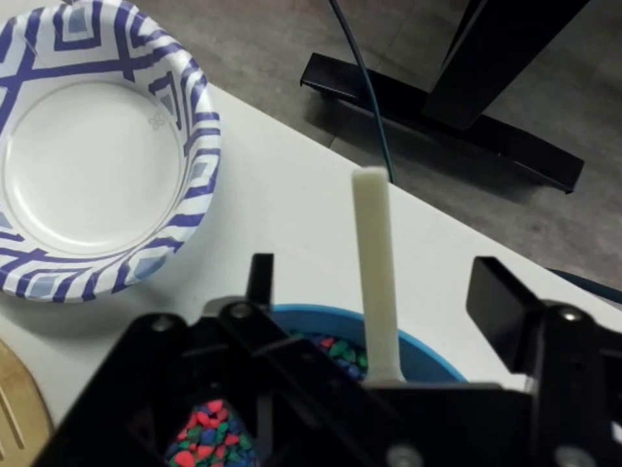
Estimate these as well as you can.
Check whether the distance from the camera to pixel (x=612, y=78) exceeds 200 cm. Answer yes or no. no
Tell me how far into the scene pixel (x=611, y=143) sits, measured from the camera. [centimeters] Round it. approximately 115 cm
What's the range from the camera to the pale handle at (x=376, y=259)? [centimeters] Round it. approximately 14 cm
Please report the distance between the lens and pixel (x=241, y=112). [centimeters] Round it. approximately 27 cm
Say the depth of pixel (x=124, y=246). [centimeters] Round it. approximately 25 cm
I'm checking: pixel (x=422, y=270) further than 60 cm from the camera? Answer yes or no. no
